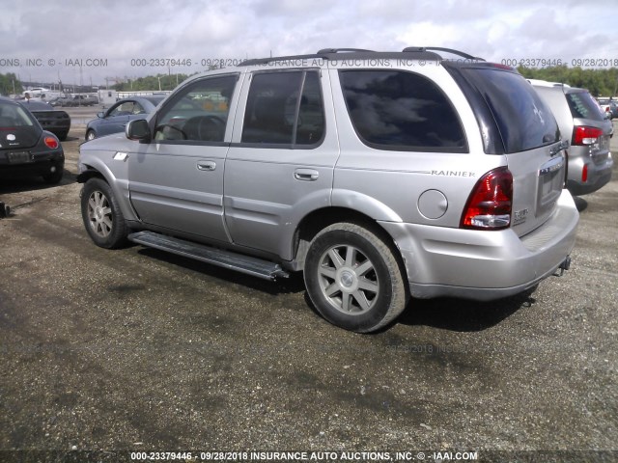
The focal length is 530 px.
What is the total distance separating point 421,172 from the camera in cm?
318

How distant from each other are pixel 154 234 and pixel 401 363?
2734 mm

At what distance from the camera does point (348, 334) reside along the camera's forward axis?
3.71 metres

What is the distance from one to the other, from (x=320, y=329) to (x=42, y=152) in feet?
22.9

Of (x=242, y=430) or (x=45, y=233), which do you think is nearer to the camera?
(x=242, y=430)

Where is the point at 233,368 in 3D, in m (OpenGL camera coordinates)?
(-0.47, -0.84, -3.26)

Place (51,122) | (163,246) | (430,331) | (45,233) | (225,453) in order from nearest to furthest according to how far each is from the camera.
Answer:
(225,453) → (430,331) → (163,246) → (45,233) → (51,122)

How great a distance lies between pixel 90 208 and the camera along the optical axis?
5668 millimetres

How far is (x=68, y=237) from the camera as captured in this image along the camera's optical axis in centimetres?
611

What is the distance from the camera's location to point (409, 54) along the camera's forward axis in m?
3.47

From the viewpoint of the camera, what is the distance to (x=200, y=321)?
12.8 ft

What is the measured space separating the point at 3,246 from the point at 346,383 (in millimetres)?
4527

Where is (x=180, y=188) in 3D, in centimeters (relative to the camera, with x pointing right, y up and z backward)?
(-109, 36, -451)

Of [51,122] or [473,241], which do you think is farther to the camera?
[51,122]

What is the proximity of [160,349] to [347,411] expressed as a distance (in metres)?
1.36

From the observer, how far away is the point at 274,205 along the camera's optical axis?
3871 millimetres

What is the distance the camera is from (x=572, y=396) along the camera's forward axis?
9.73 ft

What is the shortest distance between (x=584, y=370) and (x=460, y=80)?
1925 mm

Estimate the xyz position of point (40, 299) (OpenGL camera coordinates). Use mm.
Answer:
(-2185, -553, -4312)

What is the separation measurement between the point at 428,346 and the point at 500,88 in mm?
1765

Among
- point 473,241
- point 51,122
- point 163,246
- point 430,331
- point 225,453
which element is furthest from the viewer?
point 51,122

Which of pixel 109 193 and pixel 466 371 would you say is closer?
pixel 466 371

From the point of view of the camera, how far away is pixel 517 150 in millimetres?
3250
